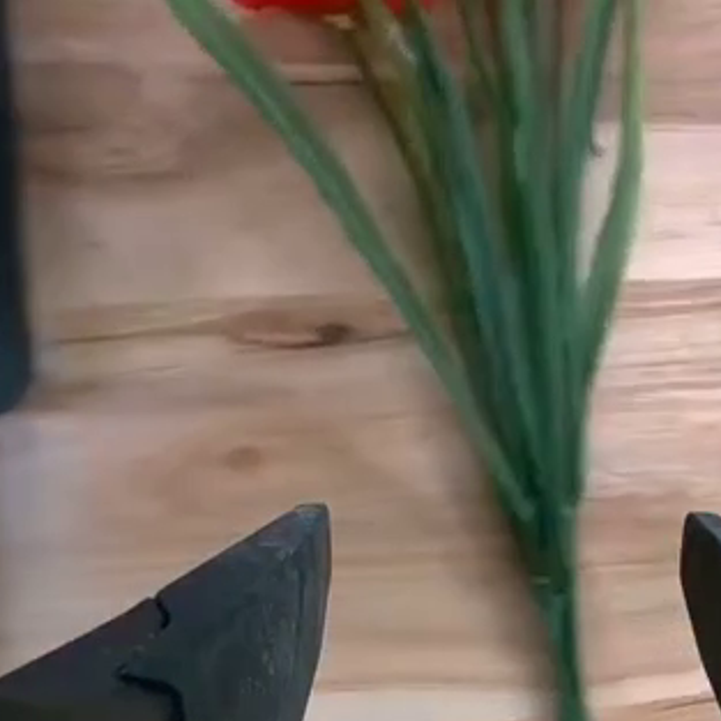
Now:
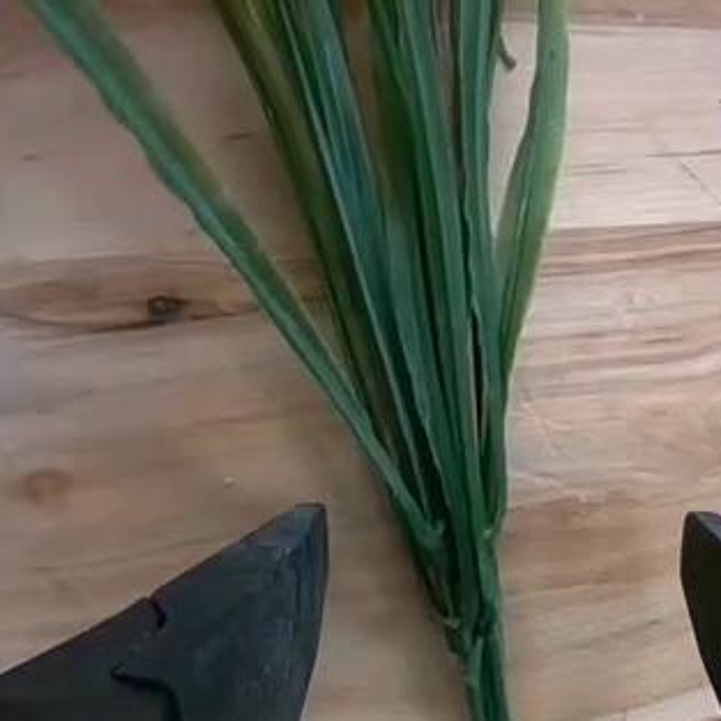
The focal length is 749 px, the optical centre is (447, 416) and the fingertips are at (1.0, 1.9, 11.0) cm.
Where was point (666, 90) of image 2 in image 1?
out of view
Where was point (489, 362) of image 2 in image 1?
[576, 381]
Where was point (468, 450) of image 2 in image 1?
[557, 448]
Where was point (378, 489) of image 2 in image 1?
[485, 474]
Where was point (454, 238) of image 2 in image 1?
[552, 287]
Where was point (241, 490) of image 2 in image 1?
[386, 469]
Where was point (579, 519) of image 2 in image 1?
[644, 510]
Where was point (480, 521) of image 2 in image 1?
[564, 504]
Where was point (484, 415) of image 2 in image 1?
[571, 422]
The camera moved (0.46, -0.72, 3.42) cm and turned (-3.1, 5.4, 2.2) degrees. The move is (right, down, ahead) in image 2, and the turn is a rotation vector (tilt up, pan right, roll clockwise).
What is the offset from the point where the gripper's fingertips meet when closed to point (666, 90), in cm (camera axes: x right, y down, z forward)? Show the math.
In image 1: out of view, so can't triangulate
Depth ≈ 12.4 cm
Right of the camera = (x - centre x) · depth / focal length = (666 - 447) · 12.4 / 749 = 3.6 cm
Down from the camera = (y - centre y) · depth / focal length = (90 - 416) · 12.4 / 749 = -5.4 cm
From the fingertips = (right, down, depth) - fingertips = (3.6, -5.4, 12.4) - (1.0, 1.9, 11.0) = (2.6, -7.3, 1.4) cm
Between the fingers? no
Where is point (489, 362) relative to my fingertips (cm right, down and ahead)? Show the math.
In image 1: (576, 381)
Lens distortion: small
With the camera's turn undone = (576, 381) rotated by (3.1, -5.4, -2.2) degrees = (502, 337)
Disparity in y = 337 - 362 = -25 px
Pixels from centre = 337 - 416 = -79 px
Depth = (focal length · move down - pixels from centre · move ahead) / disparity = (749 · (-0.72) - (-79) · 3.42) / (-25) = (-539.28 - (-270.18)) / (-25) = -269.1 / (-25) = 10.8 cm
Right of the camera = (x - centre x) · depth / focal length = (489 - 447) · 10.8 / 749 = 0.6 cm
Down from the camera = (y - centre y) · depth / focal length = (362 - 416) · 10.8 / 749 = -0.8 cm
From the fingertips = (right, down, depth) - fingertips = (0.6, -0.8, 10.8) - (1.0, 1.9, 11.0) = (-0.4, -2.7, -0.2) cm
Between the fingers? no
